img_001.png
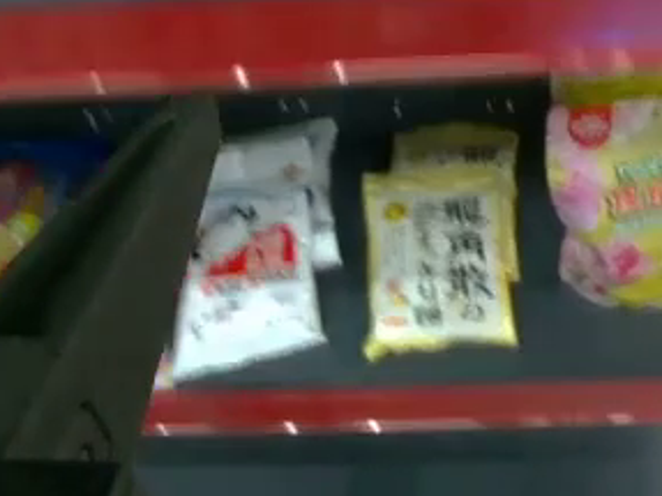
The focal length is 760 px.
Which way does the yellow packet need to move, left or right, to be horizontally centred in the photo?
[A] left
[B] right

A

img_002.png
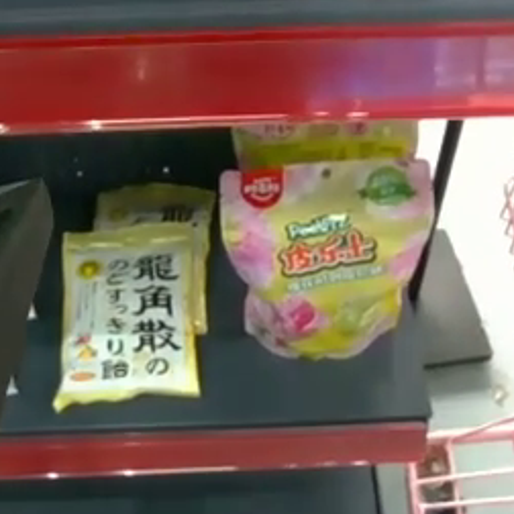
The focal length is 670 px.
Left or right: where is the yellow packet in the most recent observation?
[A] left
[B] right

A

